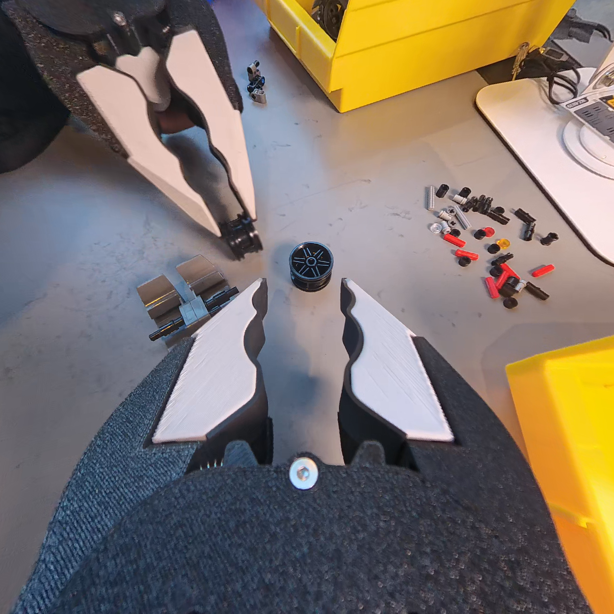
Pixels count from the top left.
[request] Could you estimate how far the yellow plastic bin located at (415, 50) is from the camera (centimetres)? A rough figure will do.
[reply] 23
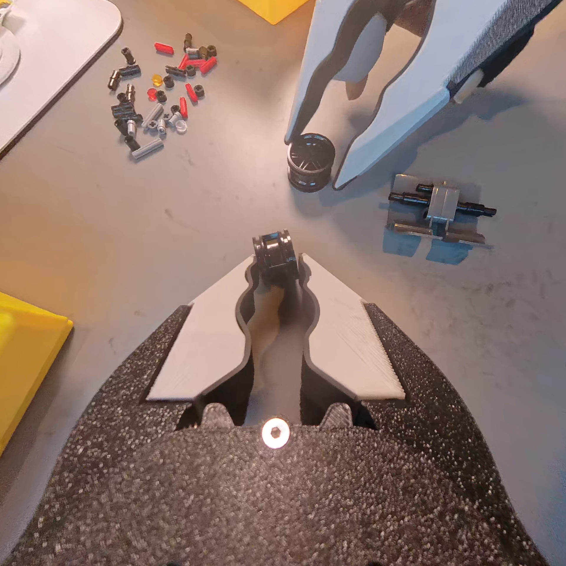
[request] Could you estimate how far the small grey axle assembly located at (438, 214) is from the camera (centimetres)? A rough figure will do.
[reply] 15
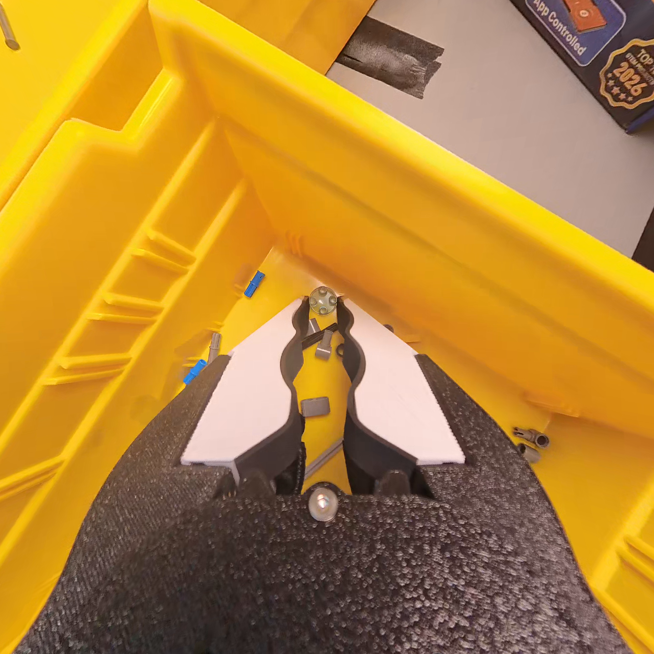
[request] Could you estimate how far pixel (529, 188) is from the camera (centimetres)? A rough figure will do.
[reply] 16
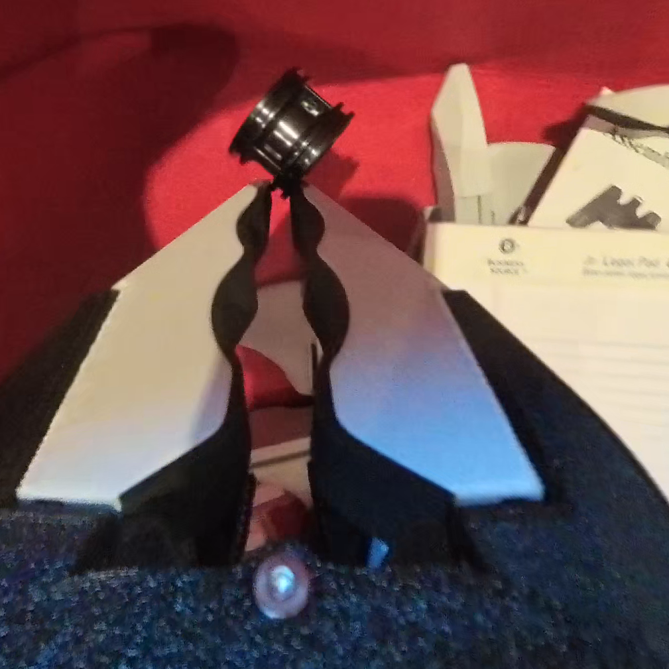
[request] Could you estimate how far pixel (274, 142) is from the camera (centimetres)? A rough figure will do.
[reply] 13
